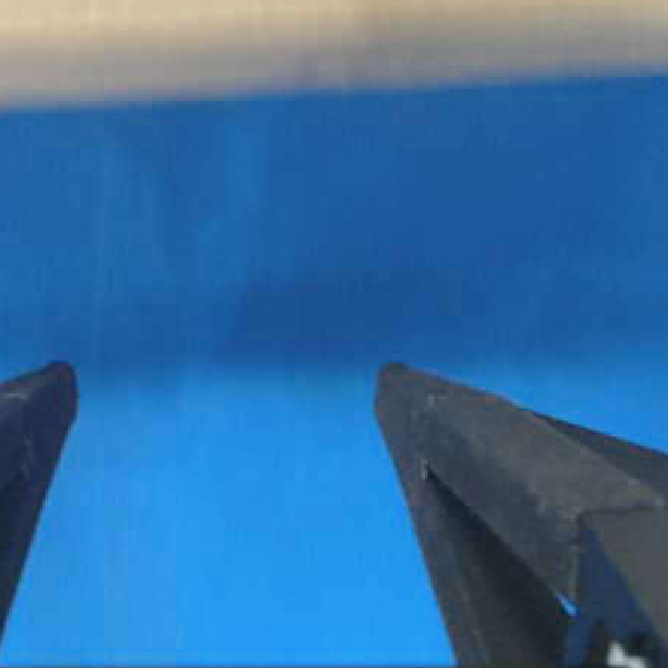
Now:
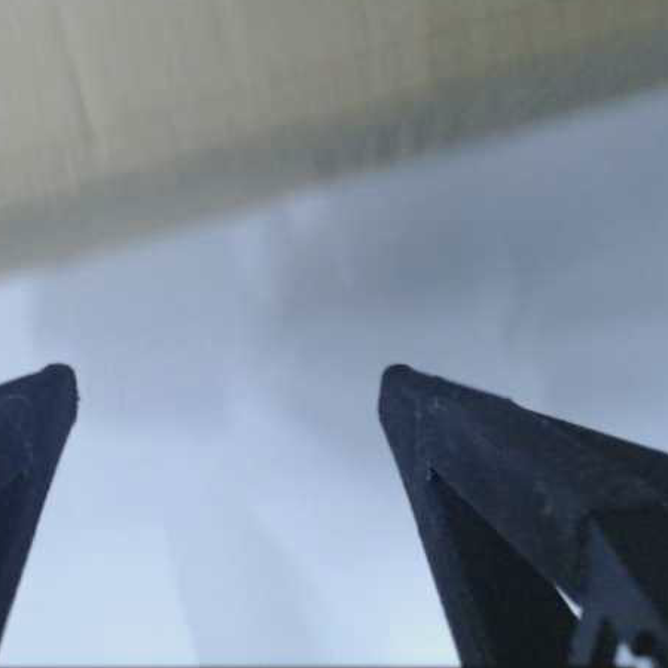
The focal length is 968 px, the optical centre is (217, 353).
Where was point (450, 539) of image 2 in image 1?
on the gripper
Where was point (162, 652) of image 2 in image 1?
out of view
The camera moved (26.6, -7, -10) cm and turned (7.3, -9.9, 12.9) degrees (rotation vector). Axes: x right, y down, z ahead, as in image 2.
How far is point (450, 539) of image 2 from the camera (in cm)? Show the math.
Same point in image 1: it moves with the camera, so can't triangulate
Depth by eye ~ 14.0 cm
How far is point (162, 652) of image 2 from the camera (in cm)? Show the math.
Same point in image 1: out of view, so can't triangulate
Depth by eye ~ 26.6 cm
